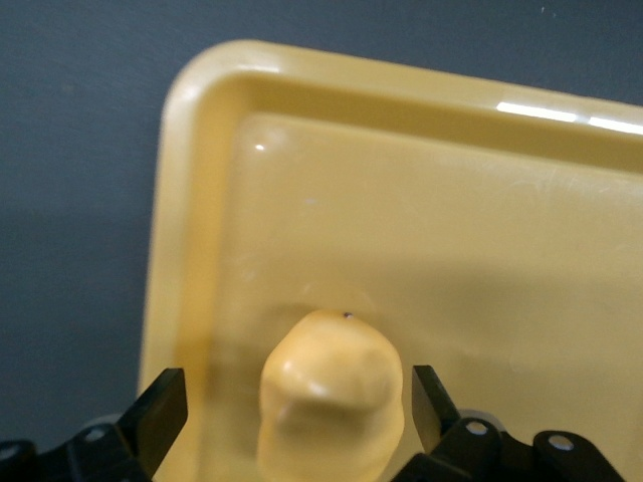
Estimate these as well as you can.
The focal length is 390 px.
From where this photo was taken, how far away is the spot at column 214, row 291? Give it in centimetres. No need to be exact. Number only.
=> 20
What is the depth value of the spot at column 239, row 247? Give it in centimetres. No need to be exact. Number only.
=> 20
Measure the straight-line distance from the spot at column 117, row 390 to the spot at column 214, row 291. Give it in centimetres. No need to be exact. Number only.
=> 9
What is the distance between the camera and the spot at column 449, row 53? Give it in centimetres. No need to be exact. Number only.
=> 19
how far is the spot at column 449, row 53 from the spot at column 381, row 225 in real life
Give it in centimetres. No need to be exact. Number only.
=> 9
